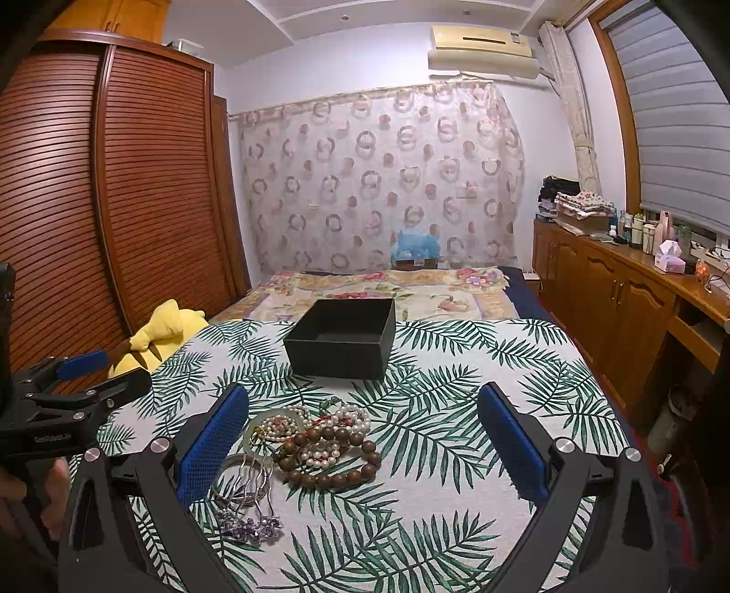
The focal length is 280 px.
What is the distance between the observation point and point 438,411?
286 millimetres

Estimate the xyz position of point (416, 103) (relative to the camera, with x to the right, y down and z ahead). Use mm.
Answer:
(401, -1560, 1710)

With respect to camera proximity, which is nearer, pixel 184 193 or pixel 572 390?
pixel 572 390

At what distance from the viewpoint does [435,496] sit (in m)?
0.19

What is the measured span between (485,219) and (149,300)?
2.19 m

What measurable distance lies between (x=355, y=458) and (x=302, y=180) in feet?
7.38

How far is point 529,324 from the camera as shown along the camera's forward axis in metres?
0.41

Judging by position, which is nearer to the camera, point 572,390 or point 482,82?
point 572,390

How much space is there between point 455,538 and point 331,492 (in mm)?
114

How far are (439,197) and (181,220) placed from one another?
5.793 ft

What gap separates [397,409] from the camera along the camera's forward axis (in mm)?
297

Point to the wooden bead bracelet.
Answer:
(330, 461)

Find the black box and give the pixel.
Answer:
(341, 337)

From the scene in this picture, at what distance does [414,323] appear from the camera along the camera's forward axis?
1.532 ft

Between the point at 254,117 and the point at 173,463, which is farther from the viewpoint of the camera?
the point at 254,117

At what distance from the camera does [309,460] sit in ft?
0.77

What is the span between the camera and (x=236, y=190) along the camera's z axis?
2176mm

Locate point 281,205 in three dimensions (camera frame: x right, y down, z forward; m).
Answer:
(-0.699, -0.871, 2.203)

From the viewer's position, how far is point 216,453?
0.07m
